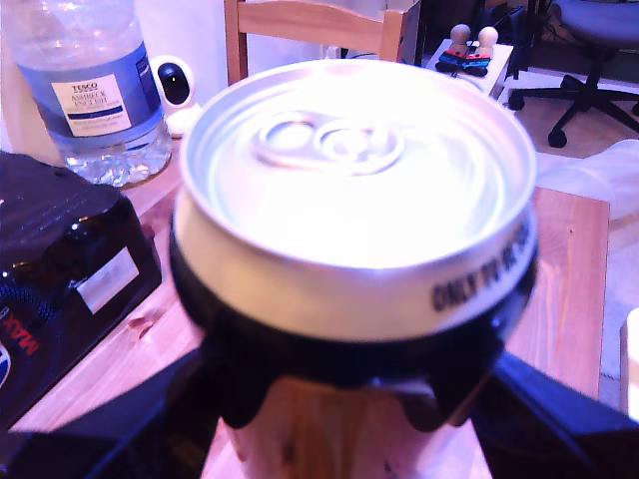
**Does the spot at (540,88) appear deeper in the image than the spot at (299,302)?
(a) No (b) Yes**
b

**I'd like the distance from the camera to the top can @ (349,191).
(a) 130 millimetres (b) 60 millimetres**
b

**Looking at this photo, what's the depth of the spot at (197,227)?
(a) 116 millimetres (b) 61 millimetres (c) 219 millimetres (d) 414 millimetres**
b

